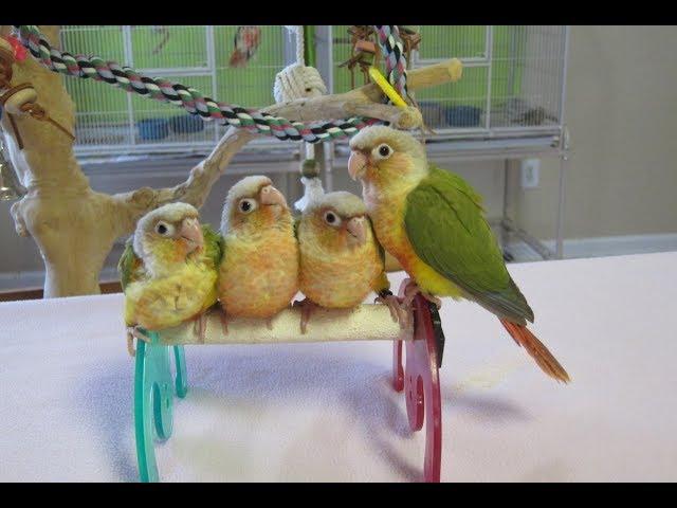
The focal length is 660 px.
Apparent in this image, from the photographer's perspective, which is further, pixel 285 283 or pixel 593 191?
pixel 593 191

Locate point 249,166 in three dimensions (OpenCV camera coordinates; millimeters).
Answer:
(-214, -209, 1580)

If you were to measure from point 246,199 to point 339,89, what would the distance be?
1061 mm

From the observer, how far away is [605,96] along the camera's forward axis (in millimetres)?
1932

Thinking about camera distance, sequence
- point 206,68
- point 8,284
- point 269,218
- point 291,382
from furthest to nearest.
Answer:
point 8,284
point 206,68
point 291,382
point 269,218

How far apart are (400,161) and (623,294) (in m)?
0.56

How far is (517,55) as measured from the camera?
1.67 meters

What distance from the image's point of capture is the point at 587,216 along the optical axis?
2.04 meters

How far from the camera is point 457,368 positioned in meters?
0.79

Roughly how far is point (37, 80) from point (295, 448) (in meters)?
0.62

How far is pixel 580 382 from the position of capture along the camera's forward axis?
754 mm

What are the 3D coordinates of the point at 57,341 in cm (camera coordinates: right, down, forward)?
(-37, 11, 87)

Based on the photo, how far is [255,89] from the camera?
5.13ft

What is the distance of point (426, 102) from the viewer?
5.33ft

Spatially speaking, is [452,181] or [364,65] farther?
[364,65]

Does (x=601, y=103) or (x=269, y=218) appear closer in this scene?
(x=269, y=218)

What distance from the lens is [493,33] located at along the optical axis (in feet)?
5.31

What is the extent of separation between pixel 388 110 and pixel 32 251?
1.47m

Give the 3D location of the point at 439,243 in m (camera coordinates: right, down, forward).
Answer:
(0.09, -0.01, 0.58)

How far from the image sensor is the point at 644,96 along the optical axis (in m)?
1.94

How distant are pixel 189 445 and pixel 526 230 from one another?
157 cm

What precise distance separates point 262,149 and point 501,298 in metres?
1.07

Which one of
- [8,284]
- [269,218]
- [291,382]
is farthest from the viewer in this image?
[8,284]
